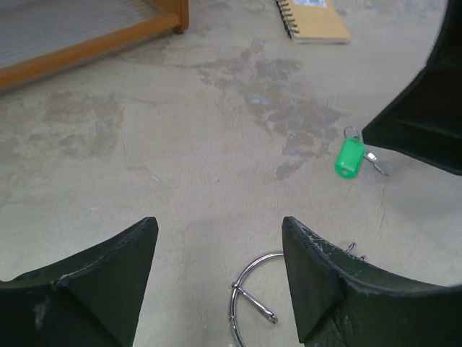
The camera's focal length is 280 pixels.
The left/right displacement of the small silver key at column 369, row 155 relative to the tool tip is 14 centimeters right.
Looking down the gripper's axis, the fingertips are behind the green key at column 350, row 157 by 11 centimeters.
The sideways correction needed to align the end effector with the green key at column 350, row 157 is 12 centimeters right.
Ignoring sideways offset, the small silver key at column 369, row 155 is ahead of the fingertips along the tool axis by 12 centimeters.
